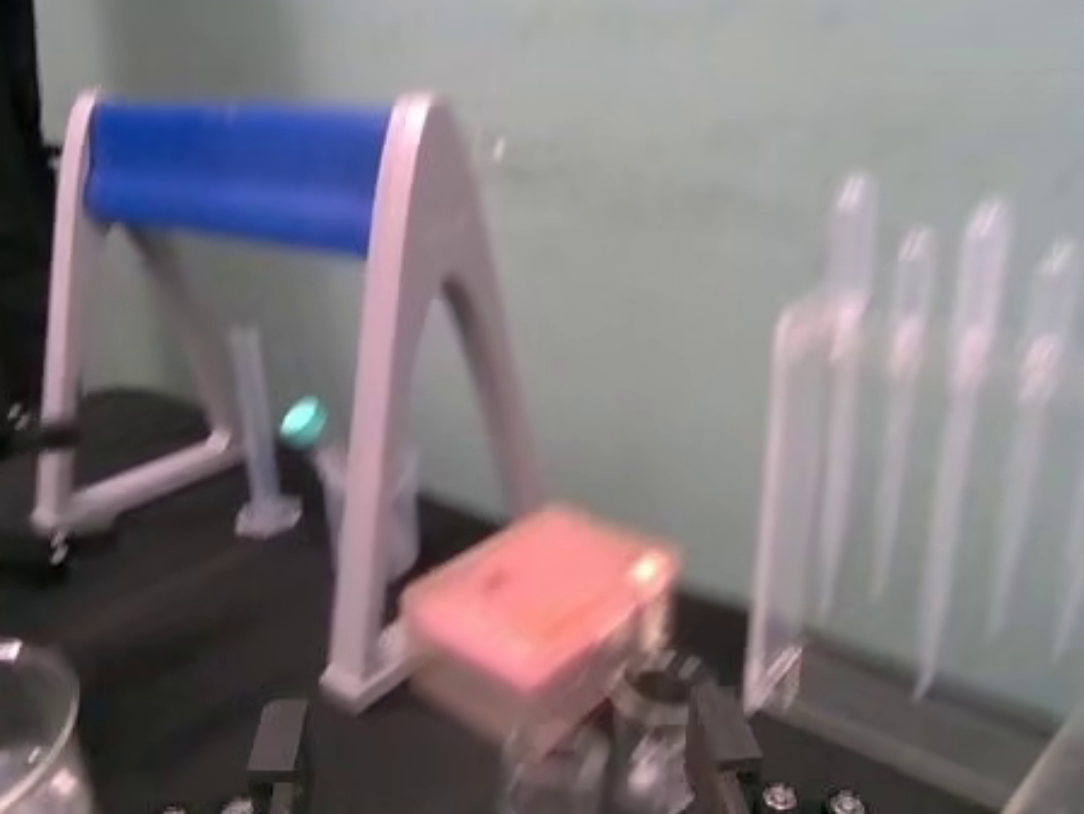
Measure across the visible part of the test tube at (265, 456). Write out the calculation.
Real size ~ 11.1 cm
Endpoints: (263, 370), (268, 536)
Size in pixels = sqrt((268 - 263)**2 + (536 - 370)**2) = 166 px
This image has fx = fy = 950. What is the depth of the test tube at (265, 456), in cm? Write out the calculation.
Distance = focal length * real size / size in pixels = 950 * 11.1 / 166 = 63.5 cm
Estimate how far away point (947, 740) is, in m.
0.407
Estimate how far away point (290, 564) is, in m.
0.583
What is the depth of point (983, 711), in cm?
41.9
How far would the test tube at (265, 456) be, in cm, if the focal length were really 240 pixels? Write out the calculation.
Distance = focal length * real size / size in pixels = 240 * 11.1 / 166 = 16.0 cm
